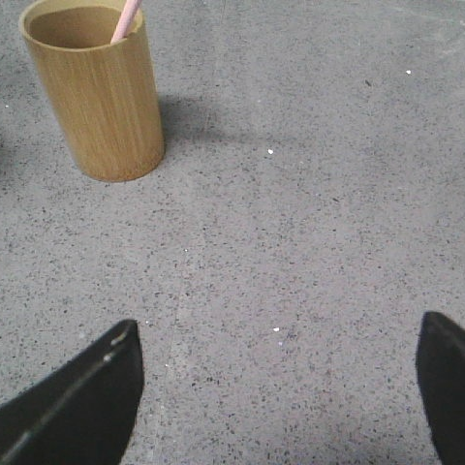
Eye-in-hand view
[INFO] the bamboo cup offset from fingertips: 5.1 inches to the left, then 1.7 inches up, then 9.6 inches forward
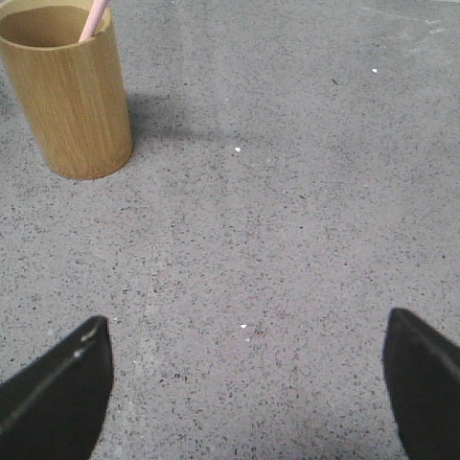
[INFO] the bamboo cup offset from fingertips: 5.1 inches to the left, then 1.8 inches up, then 9.5 inches forward
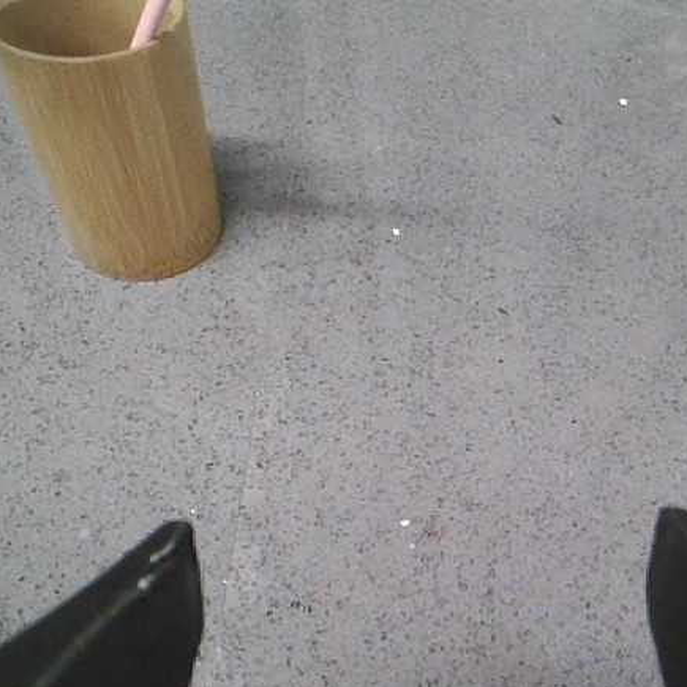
[INFO] the bamboo cup offset from fingertips: 5.3 inches to the left, then 2.1 inches up, then 9.4 inches forward
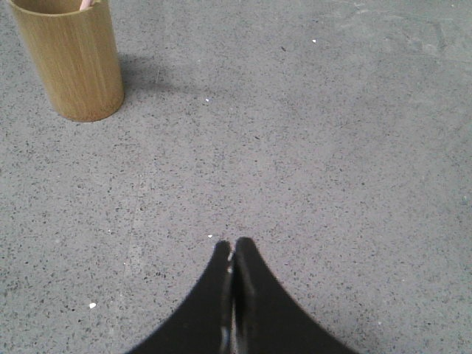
[INFO] the bamboo cup offset from fingertips: 5.8 inches to the left, then 2.4 inches up, then 9.3 inches forward
